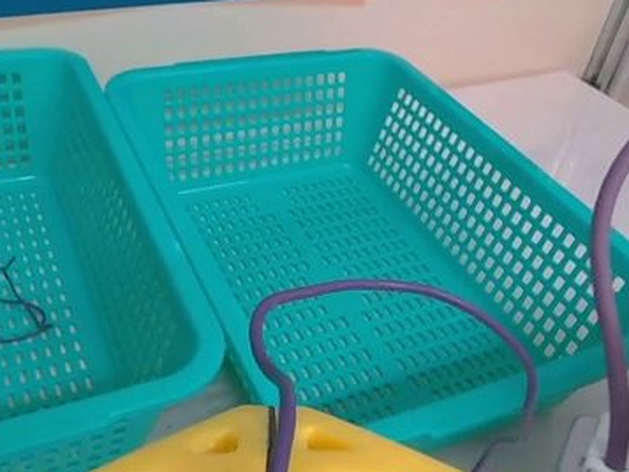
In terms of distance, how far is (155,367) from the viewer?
36.8 cm

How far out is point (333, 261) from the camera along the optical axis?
53.4 centimetres

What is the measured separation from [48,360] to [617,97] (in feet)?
2.632

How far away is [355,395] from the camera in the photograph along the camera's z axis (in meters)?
0.441

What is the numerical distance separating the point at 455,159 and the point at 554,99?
34.9cm

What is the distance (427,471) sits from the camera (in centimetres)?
7.5

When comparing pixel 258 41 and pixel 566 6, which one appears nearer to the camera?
pixel 258 41

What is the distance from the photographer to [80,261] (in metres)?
0.481

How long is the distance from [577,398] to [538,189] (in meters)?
0.140

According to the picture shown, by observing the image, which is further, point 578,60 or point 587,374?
point 578,60

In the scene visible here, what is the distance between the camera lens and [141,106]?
0.518 metres

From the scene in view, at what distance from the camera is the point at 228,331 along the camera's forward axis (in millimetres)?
331

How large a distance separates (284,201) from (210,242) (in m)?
0.083

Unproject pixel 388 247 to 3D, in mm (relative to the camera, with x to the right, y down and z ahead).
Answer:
(58, 8, 557)

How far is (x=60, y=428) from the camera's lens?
276 millimetres

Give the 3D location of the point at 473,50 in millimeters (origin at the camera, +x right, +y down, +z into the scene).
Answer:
(180, -213, 793)

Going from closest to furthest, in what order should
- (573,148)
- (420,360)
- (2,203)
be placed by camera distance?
(420,360) < (2,203) < (573,148)

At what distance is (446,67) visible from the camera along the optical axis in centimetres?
78.8

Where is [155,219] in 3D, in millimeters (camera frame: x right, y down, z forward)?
(-89, -10, 384)

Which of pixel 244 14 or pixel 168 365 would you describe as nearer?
pixel 168 365

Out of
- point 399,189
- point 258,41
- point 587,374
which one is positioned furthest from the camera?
point 258,41

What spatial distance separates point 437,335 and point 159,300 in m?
0.212

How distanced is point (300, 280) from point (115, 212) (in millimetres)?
151
